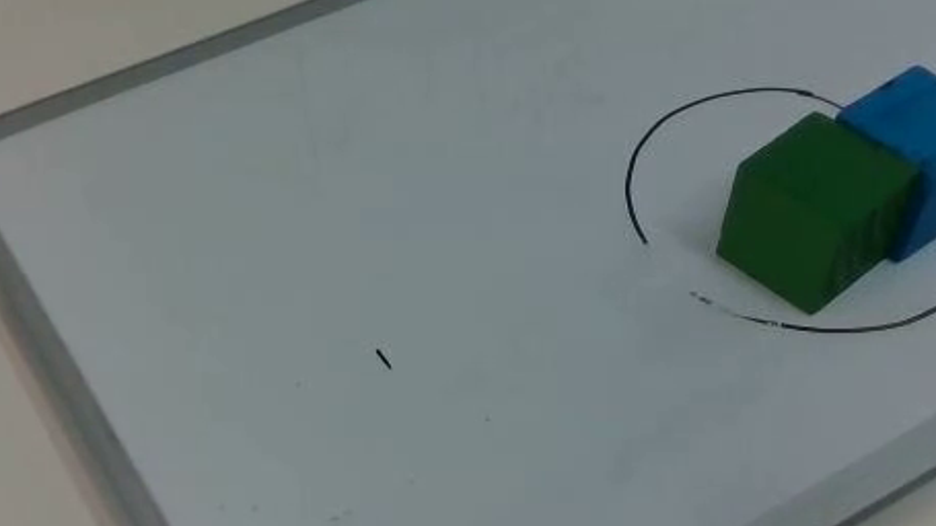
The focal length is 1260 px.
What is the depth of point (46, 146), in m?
0.60
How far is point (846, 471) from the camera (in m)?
0.46
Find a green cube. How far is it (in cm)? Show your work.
Location: (819, 198)
Edges: (767, 286), (858, 135)
Span in the image = √((858 − 767)² + (286 − 135)²) = 176 px
Physical span ≈ 6.8 cm
Depth = focal length × physical span / span in the image = 1260 × 6.8 / 176 = 48.7 cm
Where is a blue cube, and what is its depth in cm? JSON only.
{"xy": [920, 116], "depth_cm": 50.8}
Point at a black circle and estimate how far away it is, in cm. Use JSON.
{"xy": [737, 93], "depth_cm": 60.3}
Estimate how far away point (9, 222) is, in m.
0.57
